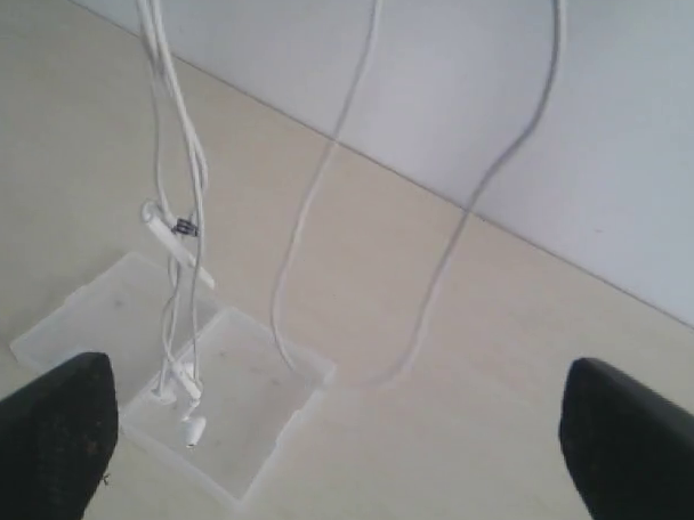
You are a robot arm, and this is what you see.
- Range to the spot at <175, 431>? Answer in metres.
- Approx. 0.363 metres
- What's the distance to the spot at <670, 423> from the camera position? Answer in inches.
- Approx. 3.6 inches
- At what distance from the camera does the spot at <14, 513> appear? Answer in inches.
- Approx. 3.4 inches
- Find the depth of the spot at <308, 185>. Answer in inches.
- Approx. 21.6 inches
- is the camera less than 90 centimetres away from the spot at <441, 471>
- Yes
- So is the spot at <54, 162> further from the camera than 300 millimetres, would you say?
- Yes
